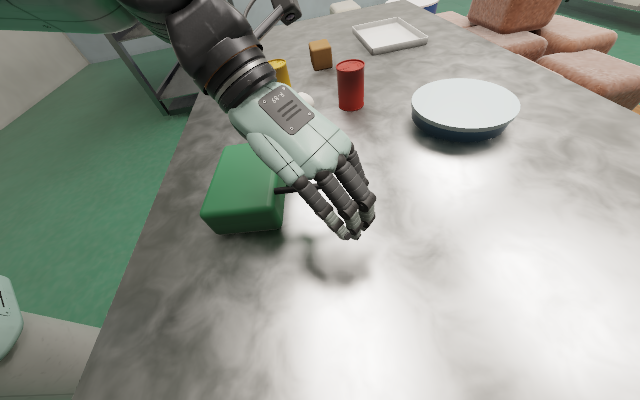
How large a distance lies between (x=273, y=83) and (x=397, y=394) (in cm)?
31.0

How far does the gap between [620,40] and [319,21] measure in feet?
10.929

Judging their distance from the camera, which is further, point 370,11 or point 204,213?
point 370,11

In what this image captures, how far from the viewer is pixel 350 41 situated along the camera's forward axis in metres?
0.828

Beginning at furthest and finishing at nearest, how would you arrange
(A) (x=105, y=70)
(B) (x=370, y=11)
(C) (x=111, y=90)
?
(A) (x=105, y=70), (C) (x=111, y=90), (B) (x=370, y=11)

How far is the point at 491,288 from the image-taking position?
0.262 meters

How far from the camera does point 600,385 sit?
202 millimetres

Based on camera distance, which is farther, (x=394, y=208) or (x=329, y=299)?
(x=394, y=208)

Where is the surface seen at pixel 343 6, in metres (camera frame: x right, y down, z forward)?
(0.347, -2.854, 3.346)

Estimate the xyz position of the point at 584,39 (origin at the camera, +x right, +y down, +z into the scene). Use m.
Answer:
(1.577, -0.957, 1.352)

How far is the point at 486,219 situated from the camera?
317 mm

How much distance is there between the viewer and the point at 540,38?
1378 millimetres

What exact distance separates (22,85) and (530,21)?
5828mm

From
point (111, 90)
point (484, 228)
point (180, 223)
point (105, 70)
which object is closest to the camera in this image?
point (484, 228)

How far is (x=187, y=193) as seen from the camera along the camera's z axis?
1.412ft

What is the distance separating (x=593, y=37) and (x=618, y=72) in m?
0.351

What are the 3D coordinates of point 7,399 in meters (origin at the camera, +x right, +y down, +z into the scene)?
(-0.658, 0.420, 0.478)

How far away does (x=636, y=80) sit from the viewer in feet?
3.753

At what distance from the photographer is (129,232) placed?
152.1 centimetres

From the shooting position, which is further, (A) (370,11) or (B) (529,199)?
(A) (370,11)

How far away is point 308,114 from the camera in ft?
0.658

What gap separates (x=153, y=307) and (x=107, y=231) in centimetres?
176.0

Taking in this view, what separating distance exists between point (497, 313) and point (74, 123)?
413.3 cm
